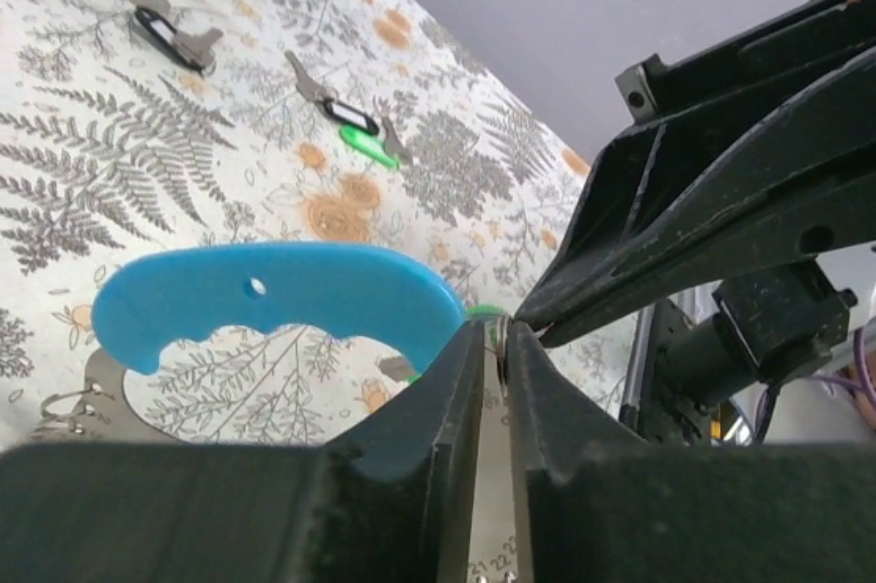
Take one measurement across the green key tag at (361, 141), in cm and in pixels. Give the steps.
Real size ≈ 4.8 cm
Opposite edges: (339, 129), (398, 162)
Apparent size = √((398 − 339)² + (162 − 129)²) = 68 px
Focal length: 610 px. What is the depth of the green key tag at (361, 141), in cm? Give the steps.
Depth = focal length × real size ÷ apparent size = 610 × 4.8 ÷ 68 = 43.1 cm
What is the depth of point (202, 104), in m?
0.36
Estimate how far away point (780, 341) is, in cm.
41.7
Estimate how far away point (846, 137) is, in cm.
14.8
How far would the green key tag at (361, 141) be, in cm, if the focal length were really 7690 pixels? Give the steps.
Depth = focal length × real size ÷ apparent size = 7690 × 4.8 ÷ 68 = 542.8 cm
